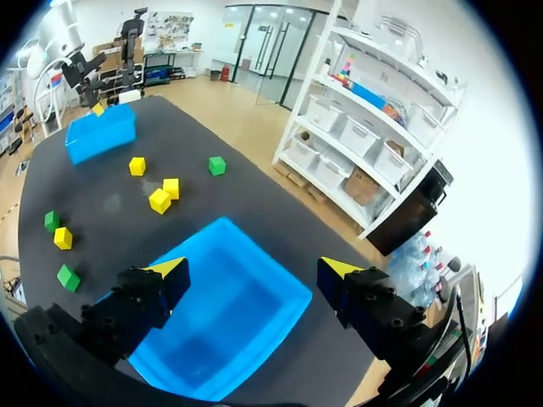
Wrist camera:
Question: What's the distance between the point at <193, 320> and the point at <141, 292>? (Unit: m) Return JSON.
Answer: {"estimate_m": 0.205}

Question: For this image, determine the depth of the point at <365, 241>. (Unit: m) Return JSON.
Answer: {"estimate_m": 1.409}

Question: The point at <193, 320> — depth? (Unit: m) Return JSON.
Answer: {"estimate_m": 0.201}

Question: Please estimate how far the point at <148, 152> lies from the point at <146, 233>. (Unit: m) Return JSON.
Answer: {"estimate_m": 0.245}

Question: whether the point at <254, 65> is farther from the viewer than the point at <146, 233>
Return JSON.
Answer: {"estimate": true}

